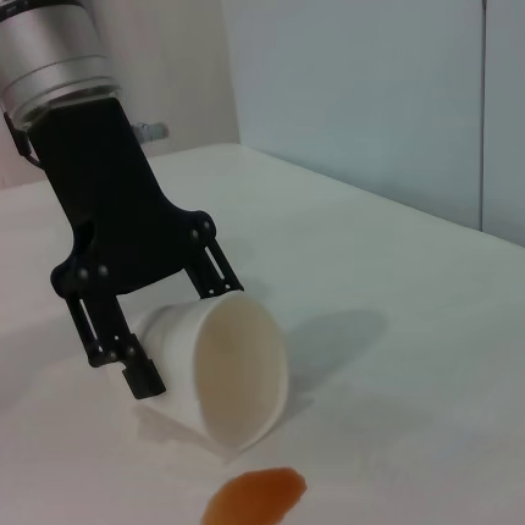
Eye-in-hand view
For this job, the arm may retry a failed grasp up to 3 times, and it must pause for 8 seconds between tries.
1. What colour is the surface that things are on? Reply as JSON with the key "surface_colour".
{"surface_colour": "white"}
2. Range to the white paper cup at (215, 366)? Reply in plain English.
37.4 cm or so.
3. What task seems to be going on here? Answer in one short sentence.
A robot arm seems to be handling a white cup that is tipped on its side.
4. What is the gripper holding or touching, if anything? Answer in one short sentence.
The gripper has its black fingers around a white cup.
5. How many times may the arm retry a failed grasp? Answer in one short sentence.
The arm may retry a failed grasp up to 3 times.
